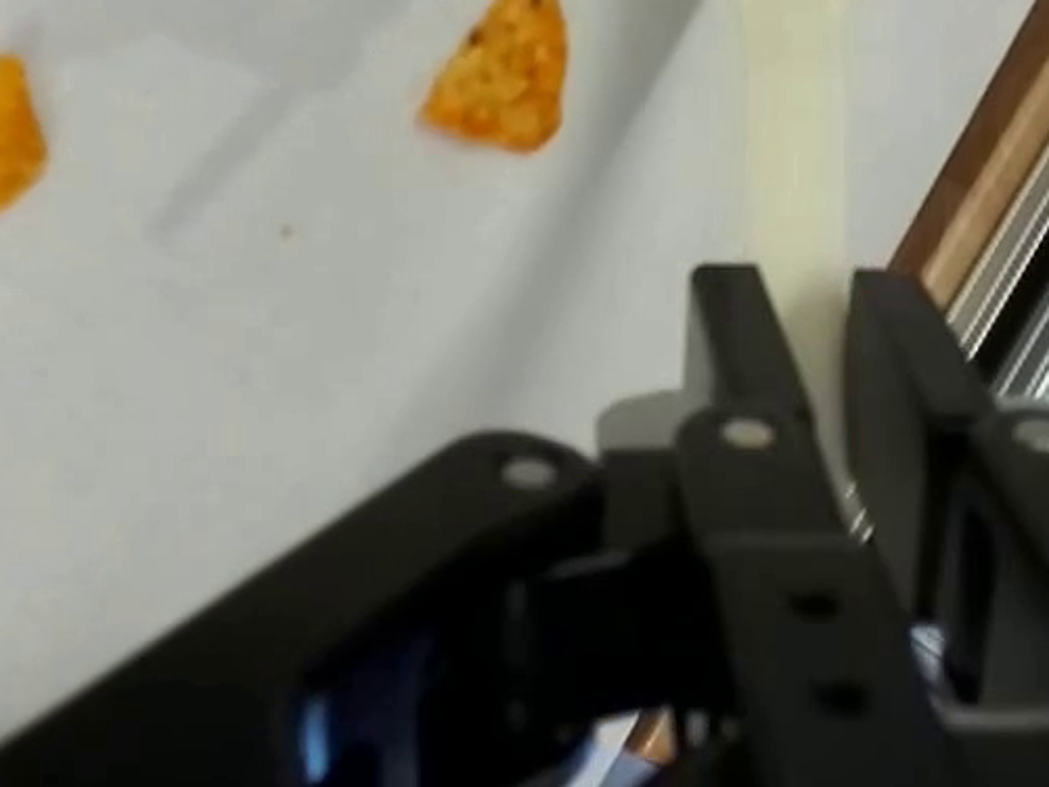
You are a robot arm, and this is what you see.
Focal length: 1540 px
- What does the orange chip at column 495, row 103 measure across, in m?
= 0.022
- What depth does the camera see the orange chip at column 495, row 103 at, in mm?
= 205
